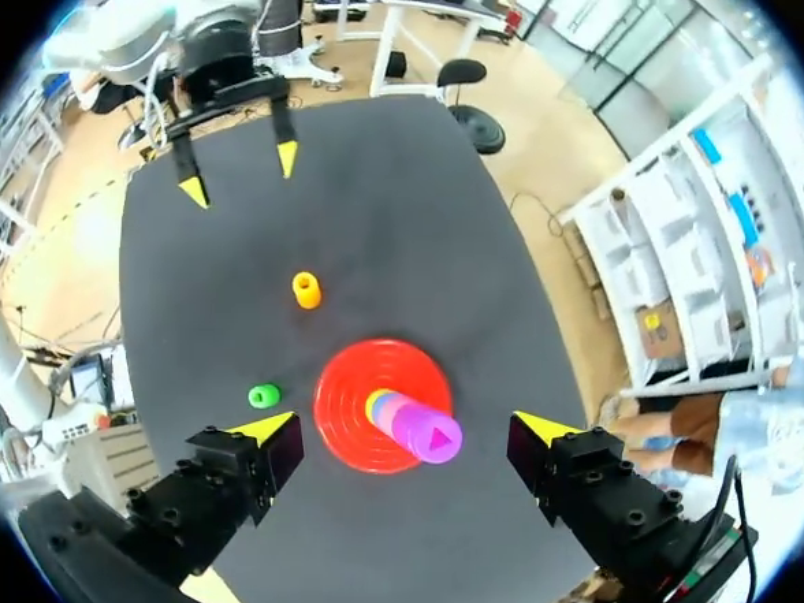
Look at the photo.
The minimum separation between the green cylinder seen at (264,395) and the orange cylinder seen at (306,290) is 10 centimetres.
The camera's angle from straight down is 19 degrees.
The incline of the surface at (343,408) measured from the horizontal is 2 degrees.
